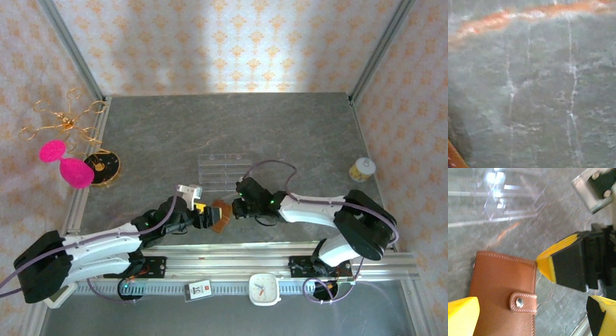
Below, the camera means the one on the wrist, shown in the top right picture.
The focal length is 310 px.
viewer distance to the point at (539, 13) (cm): 10.6
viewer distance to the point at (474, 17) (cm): 11.2
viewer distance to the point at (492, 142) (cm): 10.9
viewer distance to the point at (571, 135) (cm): 10.3
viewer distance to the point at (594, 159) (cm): 10.2
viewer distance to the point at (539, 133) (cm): 10.6
